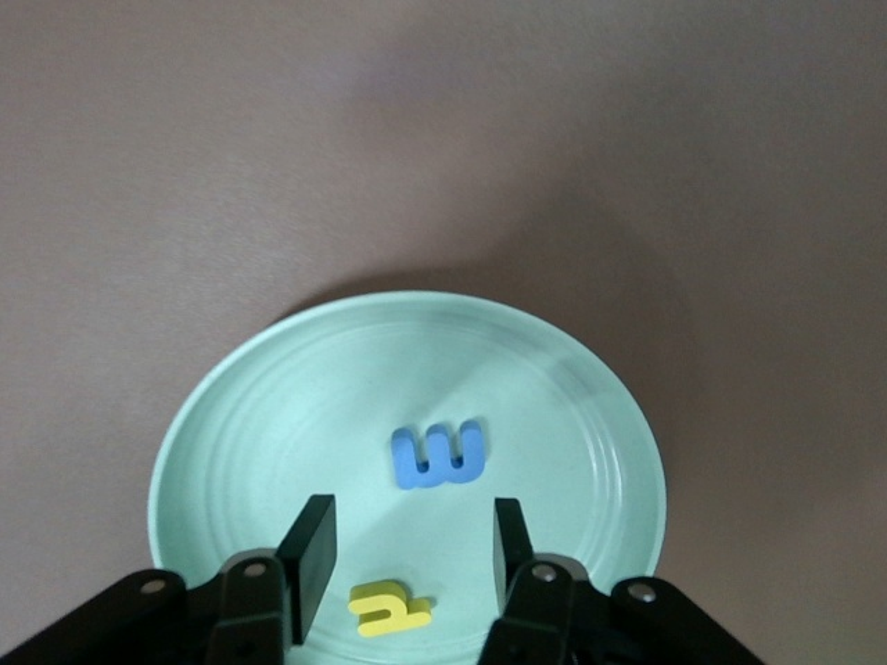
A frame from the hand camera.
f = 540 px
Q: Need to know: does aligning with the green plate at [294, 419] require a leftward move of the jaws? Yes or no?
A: yes
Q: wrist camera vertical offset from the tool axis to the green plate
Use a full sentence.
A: Looking through the wrist camera, the vertical separation between the gripper's forward line and the green plate is 2.6 cm up.
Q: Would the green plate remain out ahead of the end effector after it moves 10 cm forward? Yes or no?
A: no
